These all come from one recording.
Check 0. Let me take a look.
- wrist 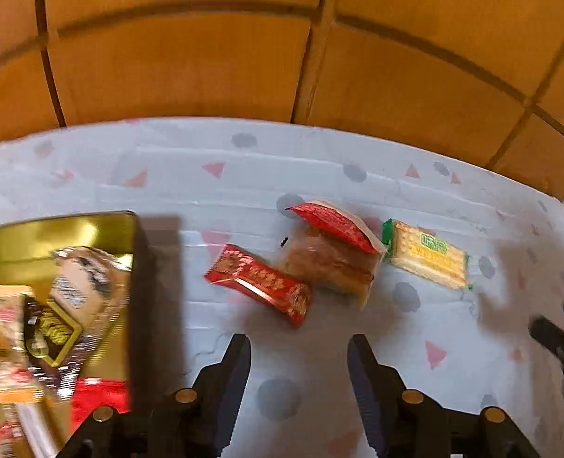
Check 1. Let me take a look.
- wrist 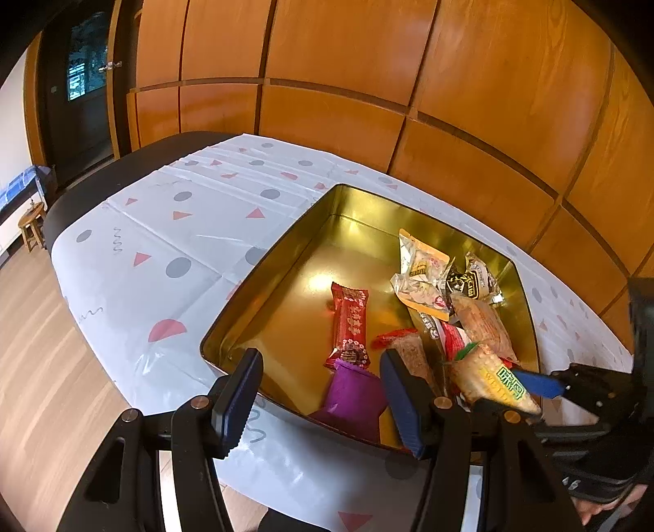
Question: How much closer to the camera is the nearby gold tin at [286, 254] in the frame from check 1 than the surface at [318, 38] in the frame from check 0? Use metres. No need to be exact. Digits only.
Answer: 0.06

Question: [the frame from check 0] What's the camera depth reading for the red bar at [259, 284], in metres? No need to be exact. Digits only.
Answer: 0.20

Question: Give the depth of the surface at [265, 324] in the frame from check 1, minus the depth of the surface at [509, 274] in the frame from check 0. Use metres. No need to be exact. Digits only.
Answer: -0.07

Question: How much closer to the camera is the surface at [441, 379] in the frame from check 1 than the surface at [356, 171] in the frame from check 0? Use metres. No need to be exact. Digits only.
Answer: 0.15

